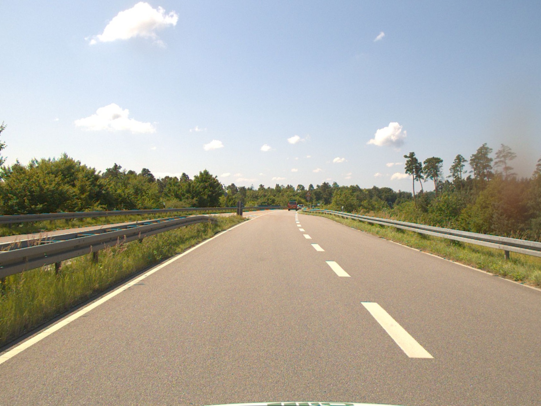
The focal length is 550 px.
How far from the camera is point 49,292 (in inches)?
307

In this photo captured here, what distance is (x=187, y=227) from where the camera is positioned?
23.0 metres

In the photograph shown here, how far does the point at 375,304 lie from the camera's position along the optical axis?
825 centimetres

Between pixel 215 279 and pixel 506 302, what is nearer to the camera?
pixel 506 302

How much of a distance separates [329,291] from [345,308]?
1453 millimetres

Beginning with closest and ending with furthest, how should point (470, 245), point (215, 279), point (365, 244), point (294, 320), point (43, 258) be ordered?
point (294, 320)
point (43, 258)
point (215, 279)
point (470, 245)
point (365, 244)

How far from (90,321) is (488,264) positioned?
9.97m

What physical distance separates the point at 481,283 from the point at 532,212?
49.6 metres

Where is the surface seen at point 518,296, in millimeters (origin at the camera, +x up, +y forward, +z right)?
(-1523, 9302, 4256)

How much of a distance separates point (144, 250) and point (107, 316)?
6969mm

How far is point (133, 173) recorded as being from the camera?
62.9m

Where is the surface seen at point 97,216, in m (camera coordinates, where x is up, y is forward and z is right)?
(-0.73, 32.62, -10.26)

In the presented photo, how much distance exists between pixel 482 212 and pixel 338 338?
63389mm

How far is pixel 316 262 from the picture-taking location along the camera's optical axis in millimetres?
14049

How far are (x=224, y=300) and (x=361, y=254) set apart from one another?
867 cm

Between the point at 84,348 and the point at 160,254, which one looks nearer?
the point at 84,348

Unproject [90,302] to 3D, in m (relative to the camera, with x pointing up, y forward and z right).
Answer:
(-1.41, 8.17, -2.67)

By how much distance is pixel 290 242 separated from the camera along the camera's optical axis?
21.1m

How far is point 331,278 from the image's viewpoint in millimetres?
11165

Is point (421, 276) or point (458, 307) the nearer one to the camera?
point (458, 307)

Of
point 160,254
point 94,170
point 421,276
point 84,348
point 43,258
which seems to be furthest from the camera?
point 94,170

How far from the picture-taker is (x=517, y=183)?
69859 mm

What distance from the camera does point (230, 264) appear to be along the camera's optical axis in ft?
43.7
